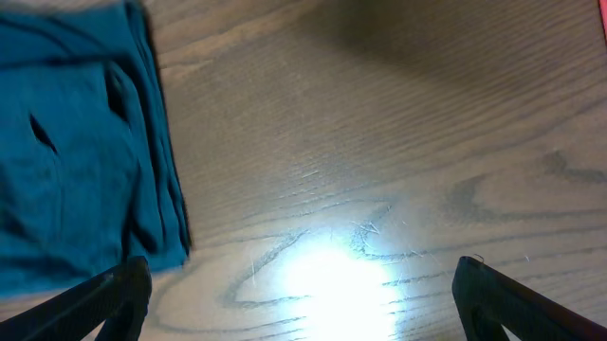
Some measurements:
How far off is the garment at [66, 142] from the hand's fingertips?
Approximately 0.350 m.
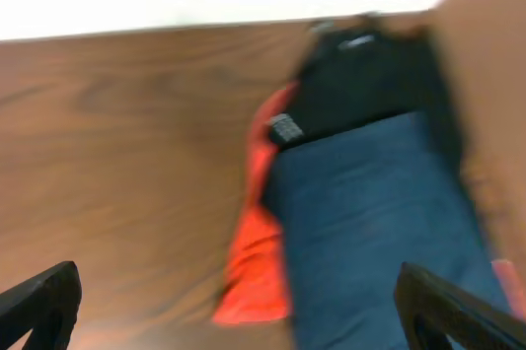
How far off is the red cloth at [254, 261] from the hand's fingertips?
Approximately 0.269 m.
